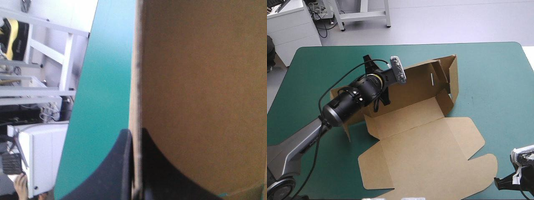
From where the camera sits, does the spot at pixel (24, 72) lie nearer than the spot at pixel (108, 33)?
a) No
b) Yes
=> a) No
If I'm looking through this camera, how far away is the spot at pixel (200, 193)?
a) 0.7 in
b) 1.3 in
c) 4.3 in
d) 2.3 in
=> d) 2.3 in
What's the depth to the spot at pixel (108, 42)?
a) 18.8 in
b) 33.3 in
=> a) 18.8 in
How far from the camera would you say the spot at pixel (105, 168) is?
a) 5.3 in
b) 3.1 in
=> b) 3.1 in
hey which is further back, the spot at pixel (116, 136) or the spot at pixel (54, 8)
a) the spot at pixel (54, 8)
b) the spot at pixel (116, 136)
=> a) the spot at pixel (54, 8)
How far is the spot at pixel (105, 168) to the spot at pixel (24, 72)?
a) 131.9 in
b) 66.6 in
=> a) 131.9 in
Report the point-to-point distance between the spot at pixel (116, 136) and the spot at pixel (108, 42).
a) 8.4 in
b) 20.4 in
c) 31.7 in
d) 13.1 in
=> a) 8.4 in
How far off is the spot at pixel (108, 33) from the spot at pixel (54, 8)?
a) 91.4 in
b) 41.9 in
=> a) 91.4 in
